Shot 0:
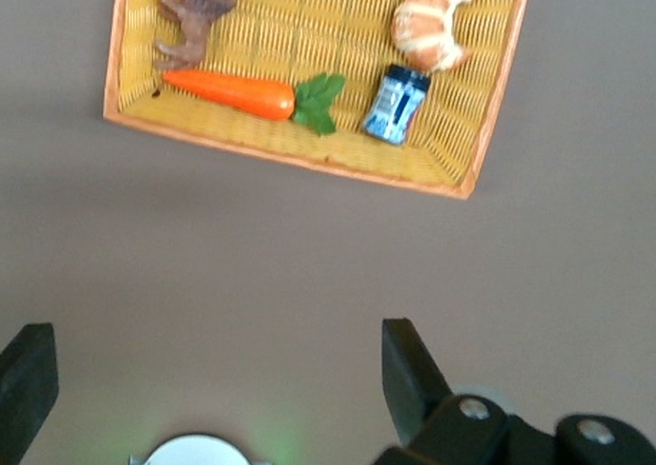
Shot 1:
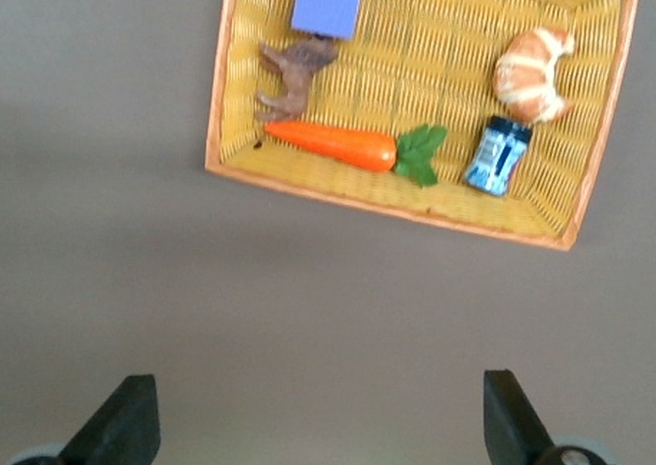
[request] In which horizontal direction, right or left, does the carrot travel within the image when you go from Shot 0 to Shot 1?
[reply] Right.
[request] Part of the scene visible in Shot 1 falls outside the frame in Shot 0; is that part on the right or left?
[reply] Left.
